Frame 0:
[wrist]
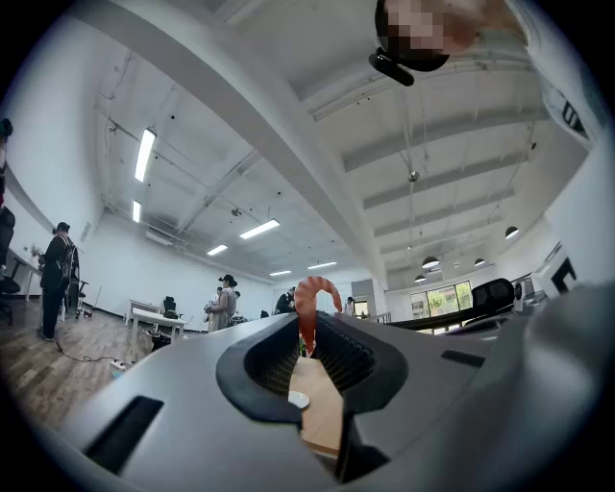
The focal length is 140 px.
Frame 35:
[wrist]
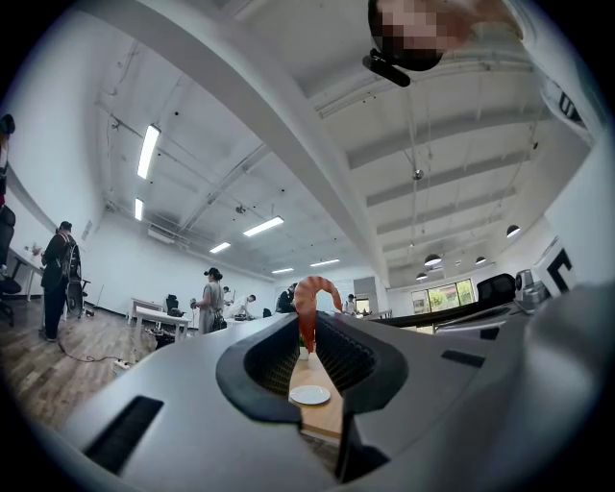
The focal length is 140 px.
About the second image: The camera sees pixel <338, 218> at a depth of 5.9 feet.
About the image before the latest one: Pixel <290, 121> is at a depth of 3.7 feet.
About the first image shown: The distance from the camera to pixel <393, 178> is 9.8 feet.
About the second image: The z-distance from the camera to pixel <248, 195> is 11.2 feet.
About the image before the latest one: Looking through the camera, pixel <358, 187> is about 10.9 feet away.
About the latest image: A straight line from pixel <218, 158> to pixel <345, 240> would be 16.3 feet long.
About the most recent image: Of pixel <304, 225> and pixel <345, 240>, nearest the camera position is pixel <304, 225>.
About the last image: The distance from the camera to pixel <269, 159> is 8.4 feet.
